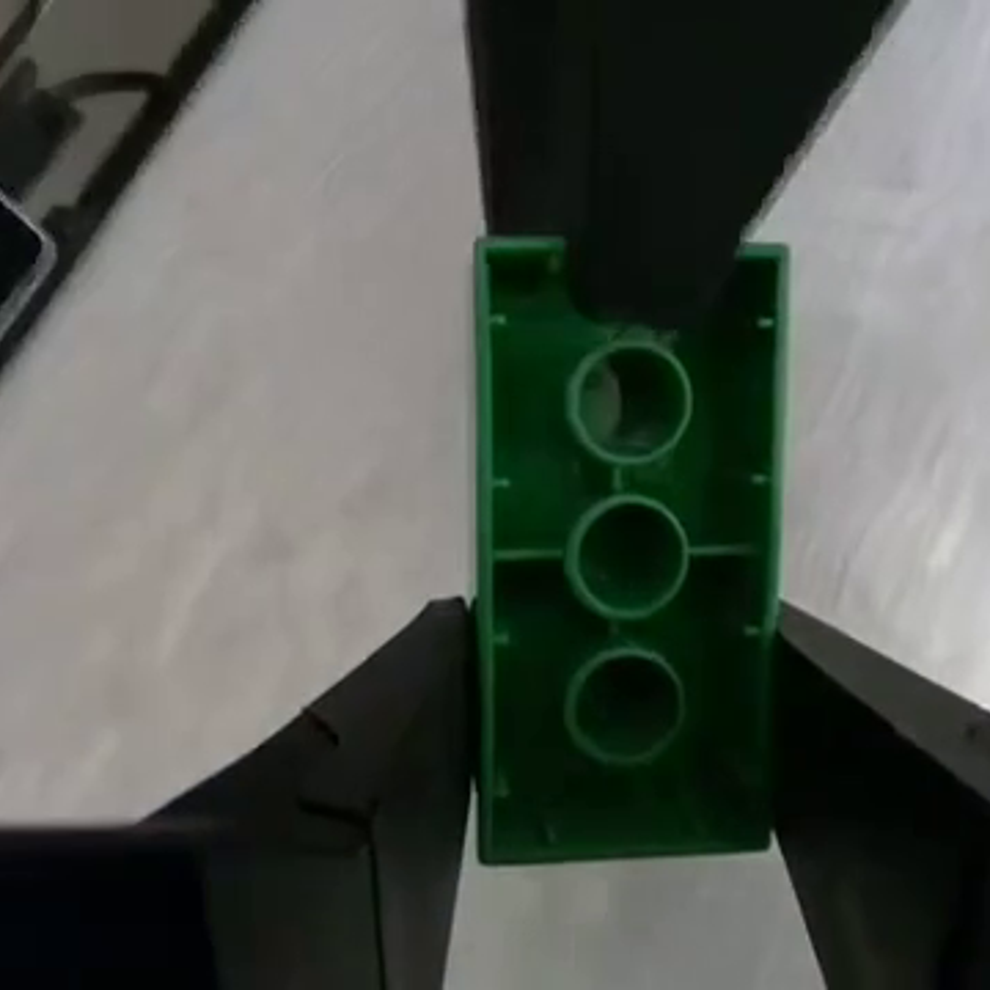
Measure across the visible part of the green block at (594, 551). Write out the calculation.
True span ~ 3.0 cm
Endpoints: (479, 551), (776, 551)
Apparent span = 776 - 479 = 297 px
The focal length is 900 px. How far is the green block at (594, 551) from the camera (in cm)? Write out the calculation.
Distance = focal length * true span / apparent span = 900 * 3.0 / 297 = 9.1 cm
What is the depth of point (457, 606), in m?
0.103
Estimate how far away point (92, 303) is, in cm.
26.7
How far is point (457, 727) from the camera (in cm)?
8.5
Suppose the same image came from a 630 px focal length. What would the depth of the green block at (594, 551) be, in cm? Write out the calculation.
Distance = focal length * true span / apparent span = 630 * 3.0 / 297 = 6.4 cm
